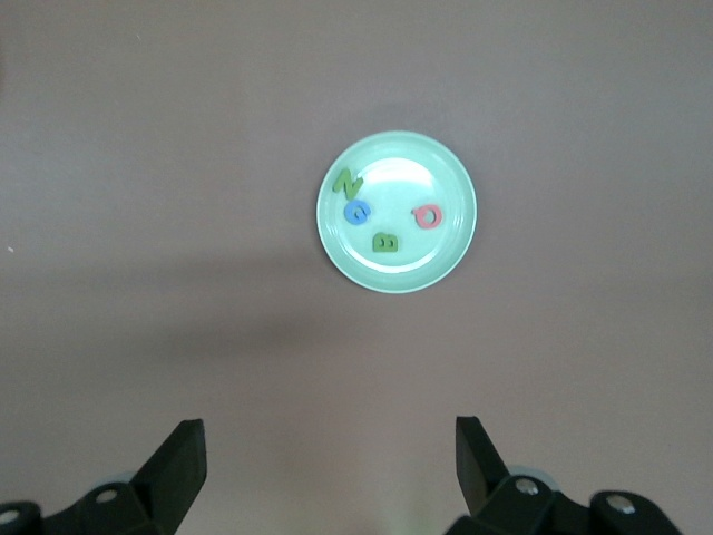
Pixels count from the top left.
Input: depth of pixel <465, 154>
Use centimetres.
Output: ~54.4 centimetres
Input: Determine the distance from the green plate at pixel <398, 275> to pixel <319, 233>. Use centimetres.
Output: ~11.6 centimetres
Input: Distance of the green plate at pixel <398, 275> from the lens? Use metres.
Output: ~0.559 metres
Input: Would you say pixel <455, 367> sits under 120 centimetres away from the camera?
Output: Yes
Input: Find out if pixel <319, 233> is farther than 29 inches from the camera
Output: No
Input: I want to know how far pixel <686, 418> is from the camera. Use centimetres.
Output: ~62.2 centimetres
